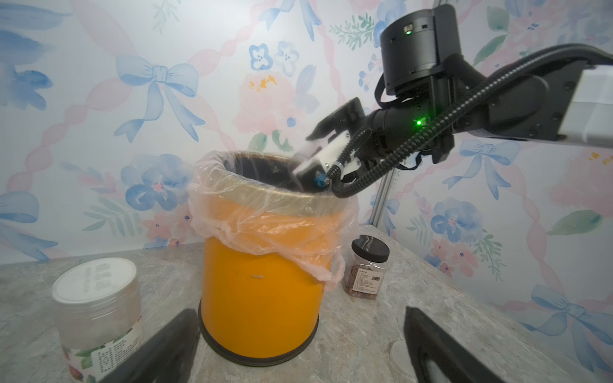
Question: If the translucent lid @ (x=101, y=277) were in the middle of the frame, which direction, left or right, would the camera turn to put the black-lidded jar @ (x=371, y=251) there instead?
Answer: right

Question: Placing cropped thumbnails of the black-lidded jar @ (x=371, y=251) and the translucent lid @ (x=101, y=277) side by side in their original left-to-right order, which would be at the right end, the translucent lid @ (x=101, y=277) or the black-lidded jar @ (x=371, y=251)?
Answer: the black-lidded jar

